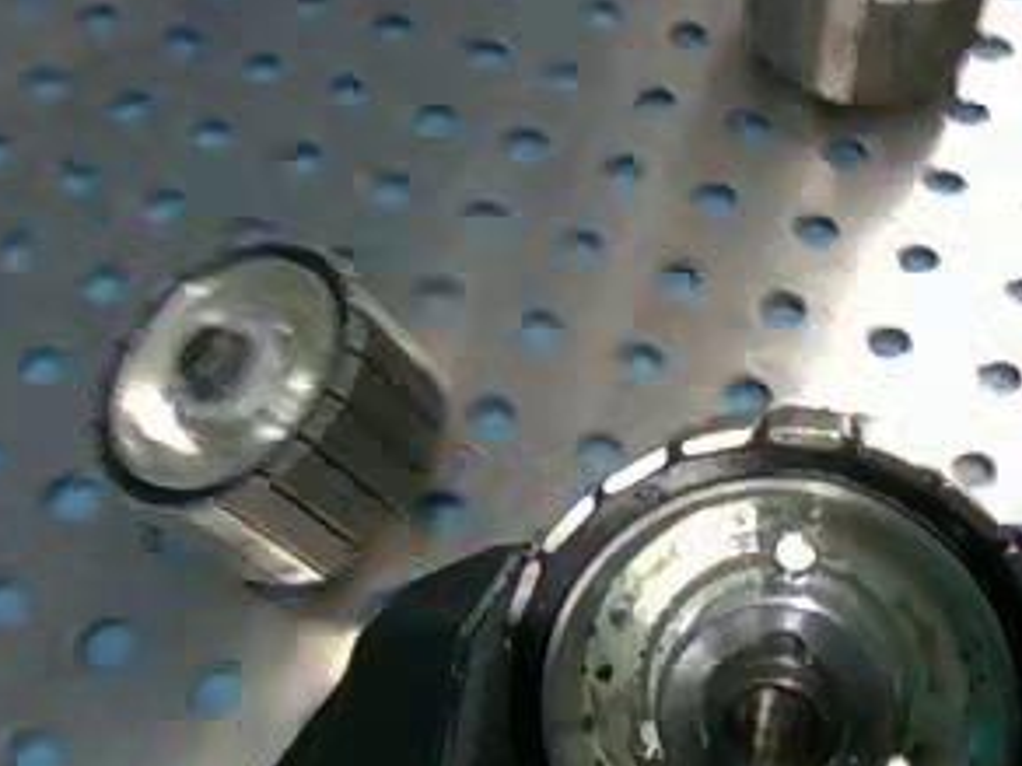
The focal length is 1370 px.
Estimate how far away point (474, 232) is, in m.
0.23
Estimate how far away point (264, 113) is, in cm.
24.5
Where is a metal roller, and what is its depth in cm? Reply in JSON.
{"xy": [271, 403], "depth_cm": 17.5}
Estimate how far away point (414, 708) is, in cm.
7.9
